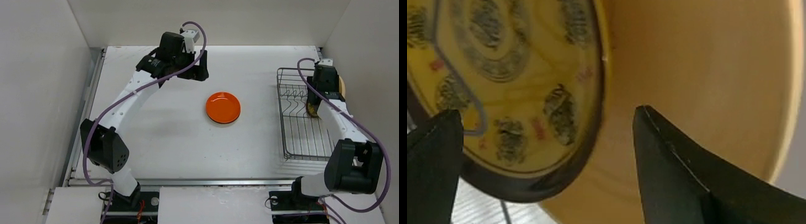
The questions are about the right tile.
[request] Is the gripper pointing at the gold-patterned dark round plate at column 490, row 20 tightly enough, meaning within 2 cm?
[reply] Nope.
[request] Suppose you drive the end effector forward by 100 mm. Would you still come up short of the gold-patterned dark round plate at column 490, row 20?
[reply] Nope.
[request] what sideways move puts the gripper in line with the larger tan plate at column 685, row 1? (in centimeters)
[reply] 4.4 cm right.
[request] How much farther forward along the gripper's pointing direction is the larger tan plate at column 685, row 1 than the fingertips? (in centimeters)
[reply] 3.1 cm.
